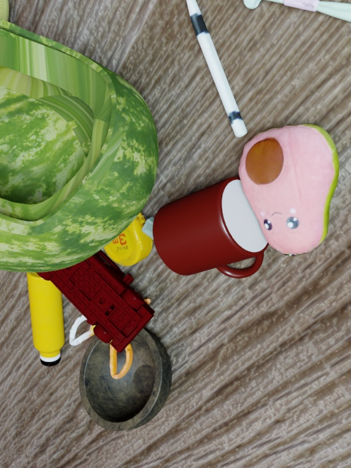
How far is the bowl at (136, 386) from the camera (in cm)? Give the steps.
Edge pixels: (142, 329), (142, 425)
True span ~ 11.3 cm
Span in pixels = 425 - 329 = 96 px
Focal length ~ 600 px
Depth = focal length * true span / span in pixels = 600 * 11.3 / 96 = 70.6 cm
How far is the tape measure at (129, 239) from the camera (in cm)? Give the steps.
Edge pixels: (108, 256), (145, 220)
True span ~ 5.7 cm
Span in pixels = sqrt((145 - 108)**2 + (256 - 220)**2) = 52 px
Depth = focal length * true span / span in pixels = 600 * 5.7 / 52 = 65.8 cm
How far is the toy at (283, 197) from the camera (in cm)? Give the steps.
Edge pixels: (289, 125), (289, 255)
True span ~ 10.8 cm
Span in pixels = 255 - 125 = 130 px
Depth = focal length * true span / span in pixels = 600 * 10.8 / 130 = 49.8 cm
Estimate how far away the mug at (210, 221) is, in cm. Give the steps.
Edge pixels: (161, 259), (256, 218)
True span ~ 9.7 cm
Span in pixels = sqrt((256 - 161)**2 + (259 - 218)**2) = 103 px
Depth = focal length * true span / span in pixels = 600 * 9.7 / 103 = 56.5 cm
